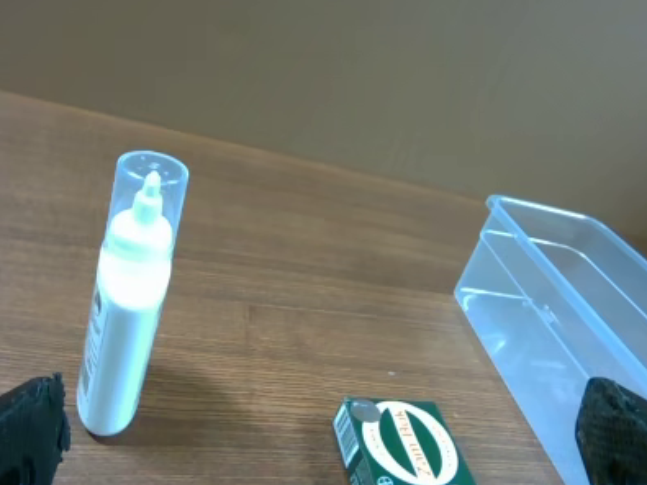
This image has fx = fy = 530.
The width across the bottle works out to 1 inch.
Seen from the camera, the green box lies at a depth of 11 inches.
